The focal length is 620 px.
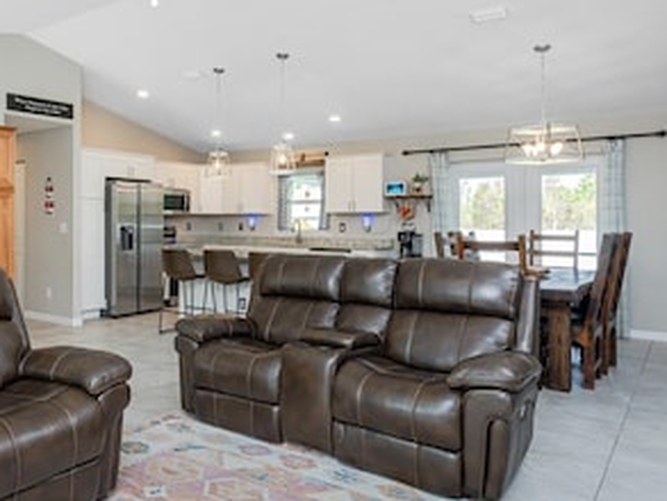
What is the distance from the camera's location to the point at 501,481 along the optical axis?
10.1 feet

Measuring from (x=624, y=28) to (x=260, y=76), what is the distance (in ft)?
10.9

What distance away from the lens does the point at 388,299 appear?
3.90 m

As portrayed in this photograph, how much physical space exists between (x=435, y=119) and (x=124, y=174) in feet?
13.0

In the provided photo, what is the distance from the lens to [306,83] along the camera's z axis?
23.0ft

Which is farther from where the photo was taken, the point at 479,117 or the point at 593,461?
the point at 479,117

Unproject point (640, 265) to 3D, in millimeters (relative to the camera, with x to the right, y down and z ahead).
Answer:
(3007, 106, 7454)

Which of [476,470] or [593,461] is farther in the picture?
[593,461]

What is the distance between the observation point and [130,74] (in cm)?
681

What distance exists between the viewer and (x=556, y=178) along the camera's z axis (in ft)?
25.4

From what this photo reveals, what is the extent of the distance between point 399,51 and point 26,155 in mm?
4616

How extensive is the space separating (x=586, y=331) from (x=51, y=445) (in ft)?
13.4

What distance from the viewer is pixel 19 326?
2.90 metres

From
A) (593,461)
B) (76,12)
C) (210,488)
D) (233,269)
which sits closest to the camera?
(210,488)

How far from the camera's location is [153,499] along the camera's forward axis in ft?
9.15

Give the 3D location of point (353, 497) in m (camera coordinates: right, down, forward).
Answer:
(0.05, 1.12, 3.05)

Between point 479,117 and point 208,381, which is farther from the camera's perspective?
point 479,117

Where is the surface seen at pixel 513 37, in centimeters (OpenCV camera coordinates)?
(145, -184, 573)

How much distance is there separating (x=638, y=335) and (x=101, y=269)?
19.8 ft

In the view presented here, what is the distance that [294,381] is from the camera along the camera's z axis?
3.52 metres

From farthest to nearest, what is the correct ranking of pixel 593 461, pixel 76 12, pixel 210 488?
1. pixel 76 12
2. pixel 593 461
3. pixel 210 488

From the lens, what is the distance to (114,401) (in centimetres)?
267

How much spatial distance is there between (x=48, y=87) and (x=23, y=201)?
1812 mm
